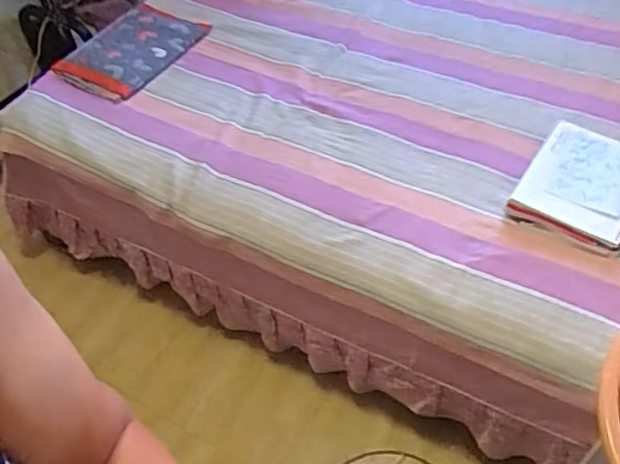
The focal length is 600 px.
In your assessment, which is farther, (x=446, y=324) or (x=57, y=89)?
(x=57, y=89)

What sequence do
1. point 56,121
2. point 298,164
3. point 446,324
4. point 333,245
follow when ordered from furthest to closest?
point 56,121 → point 298,164 → point 333,245 → point 446,324

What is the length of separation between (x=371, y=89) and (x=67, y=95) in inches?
31.90

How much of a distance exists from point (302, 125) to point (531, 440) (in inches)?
33.64

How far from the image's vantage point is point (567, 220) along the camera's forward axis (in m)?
1.175

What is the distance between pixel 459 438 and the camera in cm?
136.0

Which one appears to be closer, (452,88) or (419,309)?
(419,309)

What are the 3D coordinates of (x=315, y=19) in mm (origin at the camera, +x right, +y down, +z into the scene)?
(14, -589, 1684)

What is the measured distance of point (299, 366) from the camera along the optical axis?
1.546m

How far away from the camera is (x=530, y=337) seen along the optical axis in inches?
41.80

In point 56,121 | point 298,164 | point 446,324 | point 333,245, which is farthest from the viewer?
point 56,121

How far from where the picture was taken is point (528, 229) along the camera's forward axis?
46.61 inches

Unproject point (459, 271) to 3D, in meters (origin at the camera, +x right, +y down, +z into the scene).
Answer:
(0.285, 0.076, 1.146)

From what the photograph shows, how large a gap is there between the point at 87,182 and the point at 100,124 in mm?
164

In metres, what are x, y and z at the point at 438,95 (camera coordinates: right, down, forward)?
(0.323, -0.341, 1.517)

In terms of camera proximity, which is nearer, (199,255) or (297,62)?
(199,255)

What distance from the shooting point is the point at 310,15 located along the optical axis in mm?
1705

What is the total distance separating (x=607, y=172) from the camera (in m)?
1.218

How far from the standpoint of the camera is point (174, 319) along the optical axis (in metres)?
1.634

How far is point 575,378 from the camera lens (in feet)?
3.362

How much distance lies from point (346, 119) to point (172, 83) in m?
0.479

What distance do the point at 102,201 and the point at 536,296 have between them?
100.7 centimetres

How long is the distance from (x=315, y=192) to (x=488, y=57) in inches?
28.35
